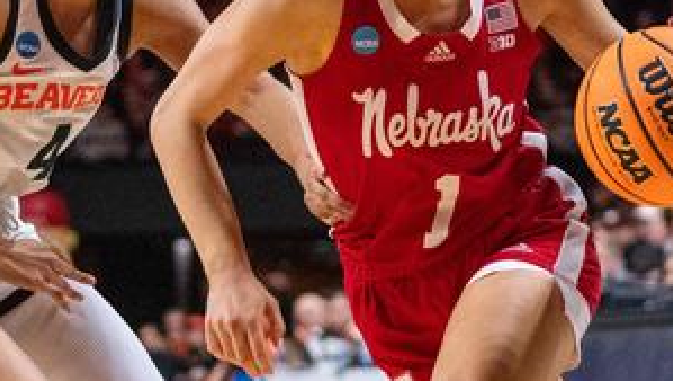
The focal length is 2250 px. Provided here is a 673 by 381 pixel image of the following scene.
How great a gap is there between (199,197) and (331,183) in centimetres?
40

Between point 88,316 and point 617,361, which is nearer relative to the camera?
point 88,316

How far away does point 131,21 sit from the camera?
15.4 feet

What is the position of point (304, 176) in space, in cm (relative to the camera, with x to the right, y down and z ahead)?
(-6, -3, 459)

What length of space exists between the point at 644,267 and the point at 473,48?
7.02m

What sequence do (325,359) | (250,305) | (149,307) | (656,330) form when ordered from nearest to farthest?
1. (250,305)
2. (656,330)
3. (325,359)
4. (149,307)

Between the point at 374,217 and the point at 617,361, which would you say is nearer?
the point at 374,217

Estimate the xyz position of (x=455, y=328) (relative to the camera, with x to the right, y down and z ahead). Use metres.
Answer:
(0.23, 0.26, 4.27)

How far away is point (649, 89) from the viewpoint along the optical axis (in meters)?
4.35

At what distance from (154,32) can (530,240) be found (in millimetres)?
923

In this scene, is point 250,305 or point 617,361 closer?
point 250,305

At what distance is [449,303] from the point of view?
177 inches

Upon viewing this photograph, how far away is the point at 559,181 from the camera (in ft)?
15.3

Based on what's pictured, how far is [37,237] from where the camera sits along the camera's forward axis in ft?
15.2

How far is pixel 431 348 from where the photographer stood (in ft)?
14.8

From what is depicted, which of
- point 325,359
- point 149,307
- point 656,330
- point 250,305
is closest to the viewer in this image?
point 250,305

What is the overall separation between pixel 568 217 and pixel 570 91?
13.8 meters

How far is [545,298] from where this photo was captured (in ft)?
14.2

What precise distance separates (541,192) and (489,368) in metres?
0.55

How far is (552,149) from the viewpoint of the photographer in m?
17.7

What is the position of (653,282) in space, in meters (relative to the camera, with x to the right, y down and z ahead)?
(1.47, 0.43, 10.49)

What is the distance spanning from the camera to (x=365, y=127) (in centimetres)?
438

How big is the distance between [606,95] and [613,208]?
36.4ft
